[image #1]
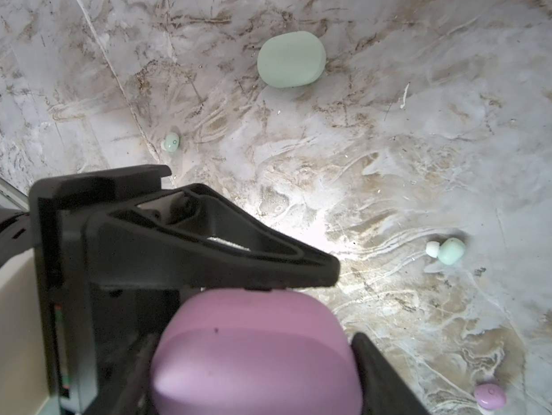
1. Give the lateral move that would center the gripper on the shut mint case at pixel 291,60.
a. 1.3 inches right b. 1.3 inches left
a
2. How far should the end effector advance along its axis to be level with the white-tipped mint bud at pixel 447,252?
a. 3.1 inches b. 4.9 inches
b
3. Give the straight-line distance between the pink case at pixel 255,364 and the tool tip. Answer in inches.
0.7 inches
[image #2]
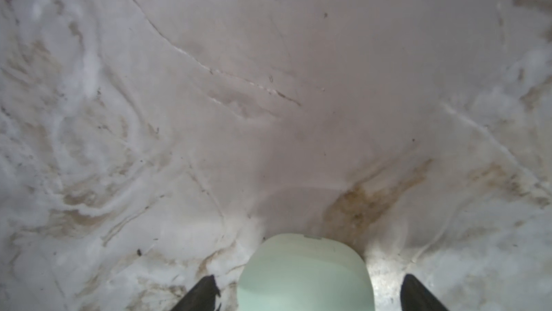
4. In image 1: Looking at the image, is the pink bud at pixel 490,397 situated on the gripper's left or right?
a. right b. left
a
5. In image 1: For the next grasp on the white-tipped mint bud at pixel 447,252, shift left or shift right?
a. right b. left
a
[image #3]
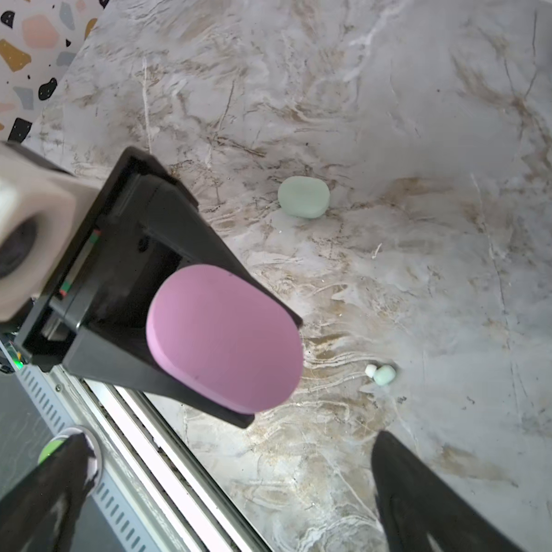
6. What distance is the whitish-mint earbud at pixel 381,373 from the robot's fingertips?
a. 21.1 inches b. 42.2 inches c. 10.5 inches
c
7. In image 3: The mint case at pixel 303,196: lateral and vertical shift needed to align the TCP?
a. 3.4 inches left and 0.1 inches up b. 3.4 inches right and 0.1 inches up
b
